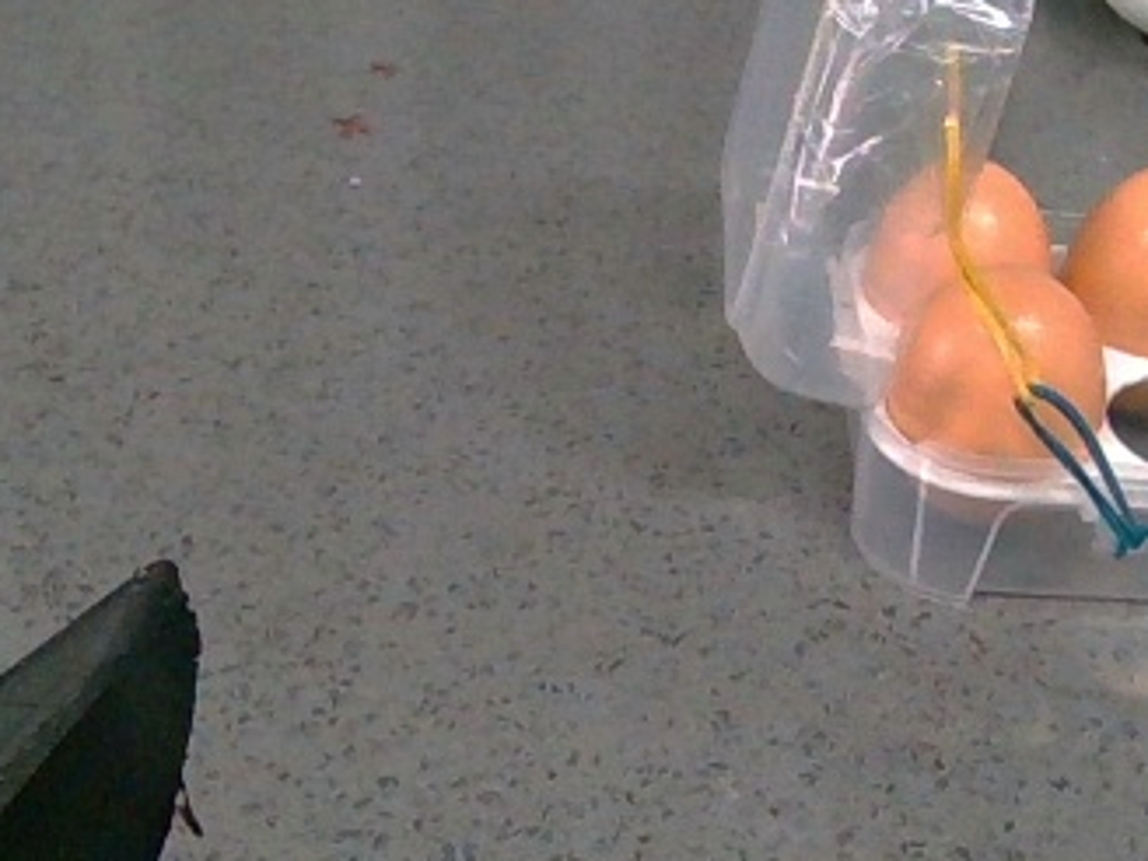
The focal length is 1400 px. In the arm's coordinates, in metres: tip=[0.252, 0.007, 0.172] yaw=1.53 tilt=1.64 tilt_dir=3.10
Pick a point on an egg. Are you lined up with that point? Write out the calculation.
Egg: at (908, 257)
Going straight down, the gripper lands: below the picture
Gap right in the picture ≈ 0.040 m
Gap up in the picture ≈ 0.142 m
Picture right, in the arm's axes = (cos(yaw), sin(yaw)) = (cos(1.53), sin(1.53)) = (0.041, 0.999)
Picture up, in the arm's axes = (-sin(yaw), cos(yaw)) = (-0.999, 0.041)
Move = gap right × picture right + gap up × picture up = 0.040 × (0.041, 0.999) + 0.142 × (-0.999, 0.041) = (-0.140, 0.046) m
New position = tip + move = (0.252, 0.007) + (-0.140, 0.046) = (0.112, 0.053) m
Length of the move = √((-0.140)² + 0.046²) = 0.147 m
Lined up (within 0.02 m)? 0.147 ≥ 0.02, so no
